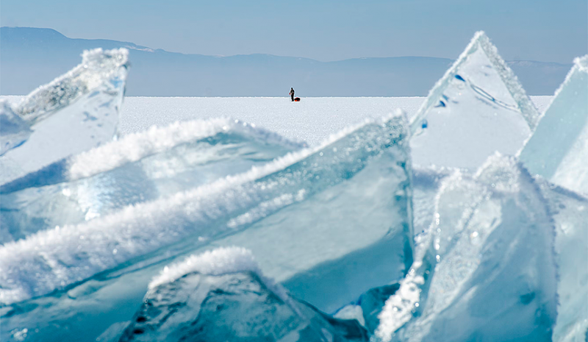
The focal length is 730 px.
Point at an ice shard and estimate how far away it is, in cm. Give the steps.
Pixel: (472, 111)
Edges: (425, 165), (509, 68)
Size in pixels = √((509 − 425)² + (165 − 68)²) = 128 px
True size ≈ 45.0 cm
Depth = focal length × true size ÷ size in pixels = 730 × 45.0 ÷ 128 = 256.6 cm
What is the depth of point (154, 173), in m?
1.975
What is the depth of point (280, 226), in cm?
170.3
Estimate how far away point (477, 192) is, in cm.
172.1
